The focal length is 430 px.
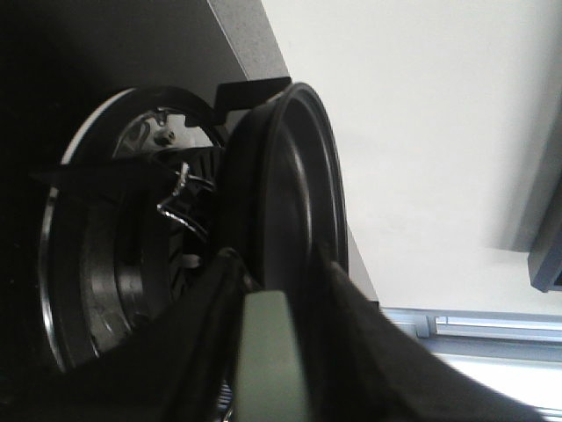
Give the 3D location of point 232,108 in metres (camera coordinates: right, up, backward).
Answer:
(-0.031, 0.053, -0.274)

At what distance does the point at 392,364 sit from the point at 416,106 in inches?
18.97

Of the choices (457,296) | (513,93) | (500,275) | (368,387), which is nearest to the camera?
(368,387)

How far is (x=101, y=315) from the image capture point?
0.186m

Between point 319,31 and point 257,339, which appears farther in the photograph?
point 319,31

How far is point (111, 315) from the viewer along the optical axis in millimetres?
190

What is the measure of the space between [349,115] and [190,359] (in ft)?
1.631

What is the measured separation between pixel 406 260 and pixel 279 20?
2.066ft

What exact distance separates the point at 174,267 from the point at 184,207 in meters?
0.048

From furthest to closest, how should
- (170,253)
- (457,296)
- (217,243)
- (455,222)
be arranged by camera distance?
(457,296) > (455,222) > (170,253) > (217,243)

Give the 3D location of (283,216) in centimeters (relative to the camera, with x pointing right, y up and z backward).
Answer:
(0.1, -1.5, -25.0)

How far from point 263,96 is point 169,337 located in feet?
0.697

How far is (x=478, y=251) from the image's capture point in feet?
2.719

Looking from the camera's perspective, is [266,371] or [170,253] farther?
[170,253]

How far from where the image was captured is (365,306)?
0.084m

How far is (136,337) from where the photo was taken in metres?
0.070

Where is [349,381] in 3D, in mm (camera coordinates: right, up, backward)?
(11, -31, -70)

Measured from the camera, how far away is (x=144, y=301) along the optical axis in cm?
19.5

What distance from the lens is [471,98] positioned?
48.1 centimetres

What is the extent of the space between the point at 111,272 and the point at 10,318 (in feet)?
0.138

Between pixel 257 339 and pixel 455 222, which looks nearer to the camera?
pixel 257 339

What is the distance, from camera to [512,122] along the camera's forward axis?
507 millimetres

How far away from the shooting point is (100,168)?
14.1 centimetres
